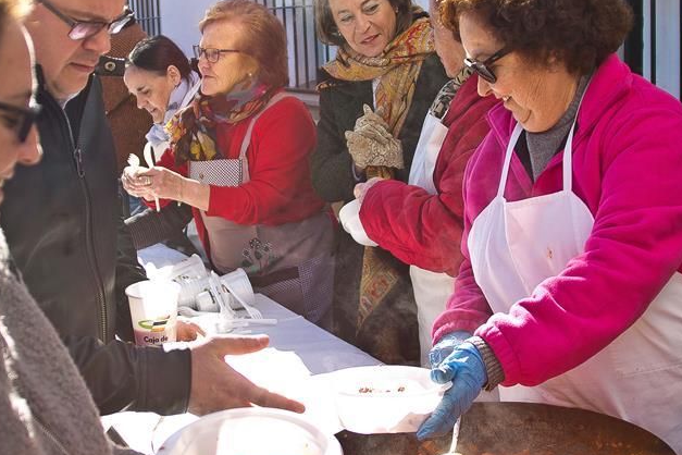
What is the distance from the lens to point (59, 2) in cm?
205

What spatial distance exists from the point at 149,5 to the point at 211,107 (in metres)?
6.91

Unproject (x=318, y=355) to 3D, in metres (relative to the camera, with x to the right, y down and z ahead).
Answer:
(-0.07, 0.40, 2.98)

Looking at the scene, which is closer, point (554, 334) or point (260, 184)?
point (554, 334)

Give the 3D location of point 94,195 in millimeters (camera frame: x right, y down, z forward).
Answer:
(-581, -75, 2205)

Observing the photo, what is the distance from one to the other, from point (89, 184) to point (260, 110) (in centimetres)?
178

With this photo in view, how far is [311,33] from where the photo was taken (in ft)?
23.2

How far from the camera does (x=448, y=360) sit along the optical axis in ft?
6.39

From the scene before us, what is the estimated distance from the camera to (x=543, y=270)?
2237 millimetres

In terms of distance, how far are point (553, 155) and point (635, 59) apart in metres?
2.59

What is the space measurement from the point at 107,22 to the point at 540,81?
1.00 m

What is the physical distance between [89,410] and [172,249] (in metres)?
3.25

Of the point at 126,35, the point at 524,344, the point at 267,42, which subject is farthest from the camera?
the point at 126,35

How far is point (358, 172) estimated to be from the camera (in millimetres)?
3593

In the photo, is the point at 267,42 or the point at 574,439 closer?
the point at 574,439

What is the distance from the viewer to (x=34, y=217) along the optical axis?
6.54 feet

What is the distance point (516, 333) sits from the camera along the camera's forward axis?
196cm

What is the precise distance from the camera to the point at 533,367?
196 cm

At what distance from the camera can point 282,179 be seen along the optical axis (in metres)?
3.86

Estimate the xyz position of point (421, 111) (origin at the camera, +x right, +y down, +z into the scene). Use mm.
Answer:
(289, -417, 3411)

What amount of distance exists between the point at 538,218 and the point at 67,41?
1137mm

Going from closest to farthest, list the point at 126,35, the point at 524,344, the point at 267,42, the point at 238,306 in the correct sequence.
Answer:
the point at 524,344
the point at 238,306
the point at 267,42
the point at 126,35

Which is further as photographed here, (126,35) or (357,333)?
(126,35)
